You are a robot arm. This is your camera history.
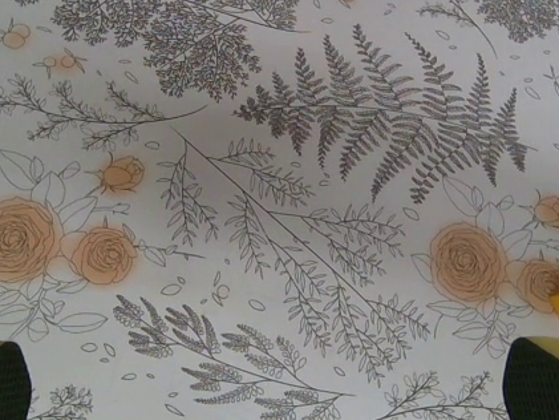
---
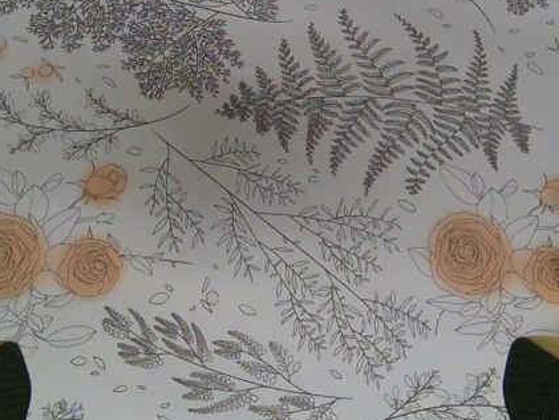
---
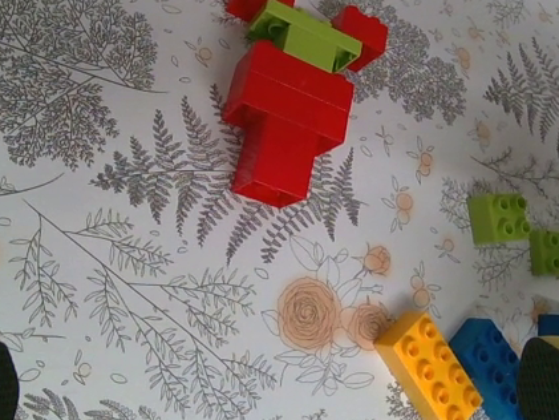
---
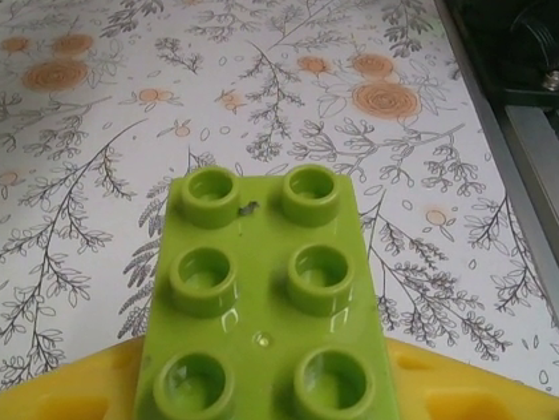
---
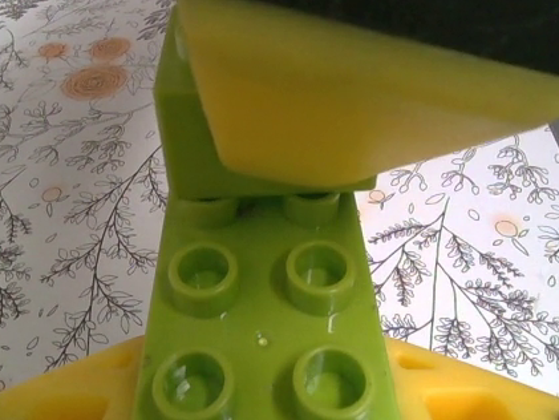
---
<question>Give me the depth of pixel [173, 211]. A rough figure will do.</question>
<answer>~82mm</answer>
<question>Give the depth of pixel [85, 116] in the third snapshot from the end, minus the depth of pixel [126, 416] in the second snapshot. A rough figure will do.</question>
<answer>39mm</answer>
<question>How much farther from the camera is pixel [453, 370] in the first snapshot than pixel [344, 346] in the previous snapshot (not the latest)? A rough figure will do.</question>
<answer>181mm</answer>
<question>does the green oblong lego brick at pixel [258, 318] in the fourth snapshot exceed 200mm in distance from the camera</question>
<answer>nope</answer>
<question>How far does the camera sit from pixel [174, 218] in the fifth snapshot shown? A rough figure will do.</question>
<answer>~82mm</answer>
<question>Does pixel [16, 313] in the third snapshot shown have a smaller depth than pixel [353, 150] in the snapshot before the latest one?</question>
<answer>yep</answer>
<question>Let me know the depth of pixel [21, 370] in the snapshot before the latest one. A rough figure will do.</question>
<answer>~176mm</answer>
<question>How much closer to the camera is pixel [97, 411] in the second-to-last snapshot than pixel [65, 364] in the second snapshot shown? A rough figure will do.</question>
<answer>155mm</answer>
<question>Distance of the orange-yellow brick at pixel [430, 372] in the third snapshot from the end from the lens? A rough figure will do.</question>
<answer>~302mm</answer>
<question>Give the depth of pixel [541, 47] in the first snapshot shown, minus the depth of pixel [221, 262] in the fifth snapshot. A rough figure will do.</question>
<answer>230mm</answer>
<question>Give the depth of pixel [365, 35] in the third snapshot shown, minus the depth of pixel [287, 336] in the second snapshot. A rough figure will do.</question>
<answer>75mm</answer>
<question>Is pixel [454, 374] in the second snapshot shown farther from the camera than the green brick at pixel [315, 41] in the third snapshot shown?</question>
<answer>nope</answer>
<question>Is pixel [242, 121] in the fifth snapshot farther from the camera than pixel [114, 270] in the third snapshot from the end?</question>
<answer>nope</answer>
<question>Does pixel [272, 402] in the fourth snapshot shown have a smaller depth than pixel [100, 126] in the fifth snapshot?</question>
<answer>yep</answer>
